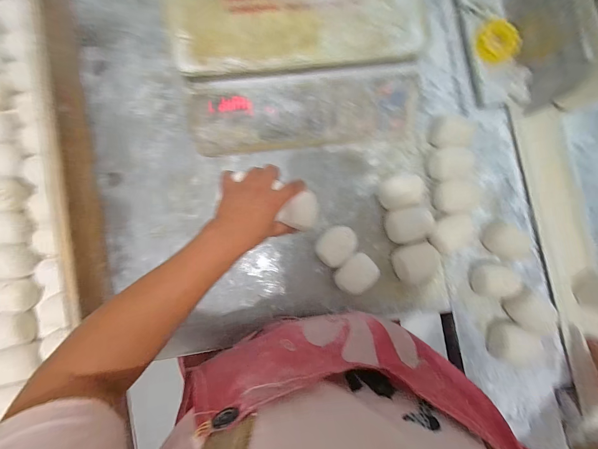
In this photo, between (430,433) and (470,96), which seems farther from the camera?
(470,96)

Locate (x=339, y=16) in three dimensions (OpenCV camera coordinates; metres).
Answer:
(0.053, -0.274, 0.377)

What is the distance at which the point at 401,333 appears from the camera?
1.161 feet

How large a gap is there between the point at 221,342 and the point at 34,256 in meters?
0.294

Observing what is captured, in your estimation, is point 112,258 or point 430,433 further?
point 112,258

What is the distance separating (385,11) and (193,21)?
0.820ft

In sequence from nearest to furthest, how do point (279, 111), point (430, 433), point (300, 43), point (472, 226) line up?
point (430, 433), point (300, 43), point (279, 111), point (472, 226)

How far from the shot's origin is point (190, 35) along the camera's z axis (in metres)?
0.369

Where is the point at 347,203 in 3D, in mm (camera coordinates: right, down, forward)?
(77, -33, 454)

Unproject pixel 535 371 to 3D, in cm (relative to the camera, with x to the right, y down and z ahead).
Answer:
(36.1, 22.4, 43.7)

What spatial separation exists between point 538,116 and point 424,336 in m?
0.390

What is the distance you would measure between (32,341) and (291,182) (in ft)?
1.459

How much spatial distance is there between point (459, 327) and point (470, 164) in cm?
25.5

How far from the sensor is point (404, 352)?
0.340 m

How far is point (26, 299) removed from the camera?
40.5 cm

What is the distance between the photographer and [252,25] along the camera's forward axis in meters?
0.374

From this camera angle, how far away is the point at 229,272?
0.437m

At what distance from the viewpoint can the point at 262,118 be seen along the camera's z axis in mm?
416

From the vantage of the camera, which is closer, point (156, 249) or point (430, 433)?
point (430, 433)

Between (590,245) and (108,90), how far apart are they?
811mm

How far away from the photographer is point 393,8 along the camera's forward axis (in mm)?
376

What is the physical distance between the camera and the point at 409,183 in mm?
419

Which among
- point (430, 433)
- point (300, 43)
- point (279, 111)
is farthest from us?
point (279, 111)
